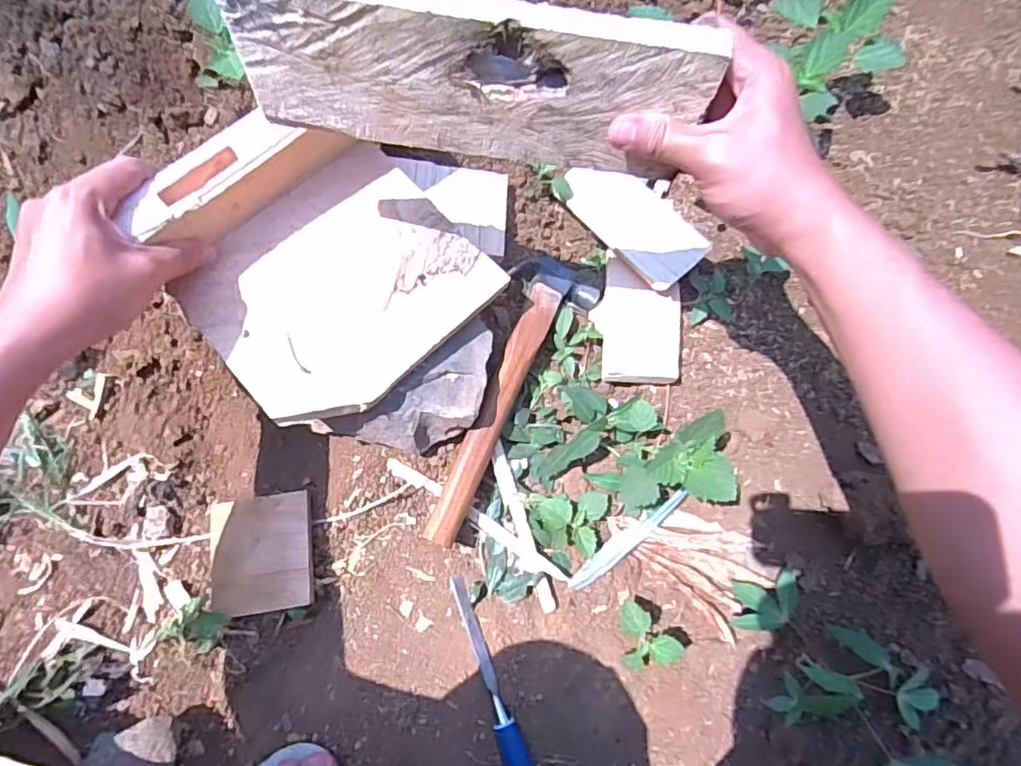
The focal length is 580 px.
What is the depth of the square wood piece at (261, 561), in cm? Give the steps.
Opposite edges: (259, 496), (259, 614)
Real size across the line of sight ~ 10.1 cm
Apparent size = 614 - 496 = 118 px
Depth = focal length * real size / apparent size = 580 * 10.1 / 118 = 49.6 cm
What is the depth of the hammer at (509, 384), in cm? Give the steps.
Opposite edges: (580, 273), (423, 535)
Real size across the line of sight ~ 27.4 cm
Apparent size = sqrt((580 - 423)**2 + (535 - 273)**2) = 305 px
Depth = focal length * real size / apparent size = 580 * 27.4 / 305 = 52.1 cm
